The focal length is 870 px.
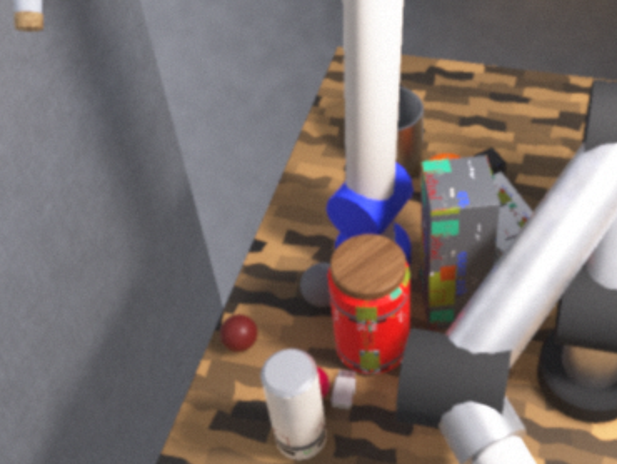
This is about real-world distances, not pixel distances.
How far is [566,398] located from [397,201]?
28.0cm

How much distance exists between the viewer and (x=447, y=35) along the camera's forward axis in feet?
9.332

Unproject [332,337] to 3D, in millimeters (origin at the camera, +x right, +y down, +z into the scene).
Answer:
(29, 123, 1019)

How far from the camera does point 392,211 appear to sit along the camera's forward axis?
979 millimetres

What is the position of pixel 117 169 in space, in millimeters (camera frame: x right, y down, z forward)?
(-313, -104, 1469)

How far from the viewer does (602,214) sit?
78.1cm

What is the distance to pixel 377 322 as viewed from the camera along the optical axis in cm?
90.2

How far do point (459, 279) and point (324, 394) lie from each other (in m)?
0.191

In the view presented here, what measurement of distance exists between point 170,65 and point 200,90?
173 millimetres

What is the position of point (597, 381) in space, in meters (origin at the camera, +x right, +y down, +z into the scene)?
(0.300, 0.155, 0.893)

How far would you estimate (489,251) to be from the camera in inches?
35.69

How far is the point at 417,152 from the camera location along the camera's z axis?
1.149 meters

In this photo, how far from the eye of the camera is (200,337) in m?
1.974

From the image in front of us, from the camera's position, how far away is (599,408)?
2.922 feet

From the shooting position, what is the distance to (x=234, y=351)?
100.3cm
